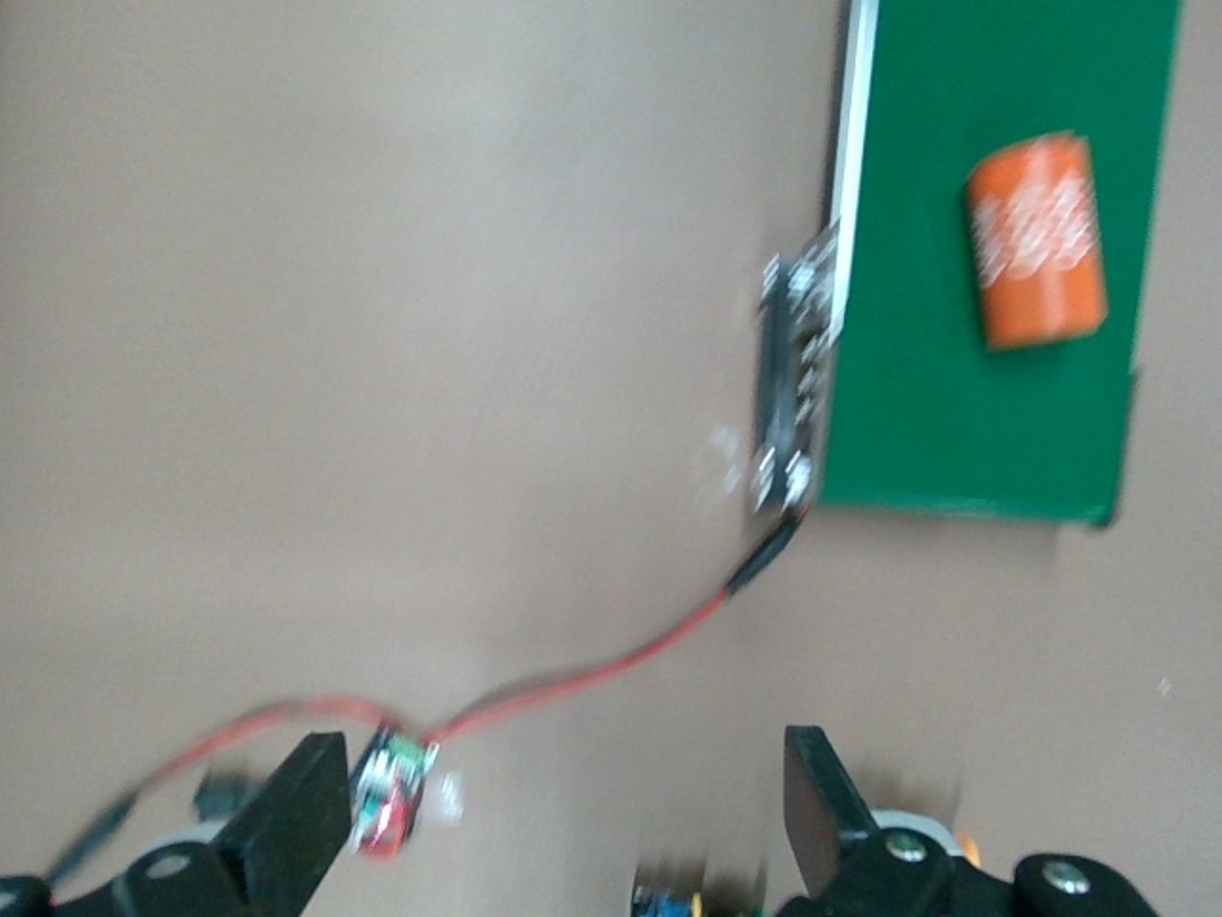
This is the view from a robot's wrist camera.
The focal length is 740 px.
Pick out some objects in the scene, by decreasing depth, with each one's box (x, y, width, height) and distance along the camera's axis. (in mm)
1. green box: [821, 0, 357, 525]; 352 mm
2. orange cylinder: [966, 134, 141, 216]; 324 mm

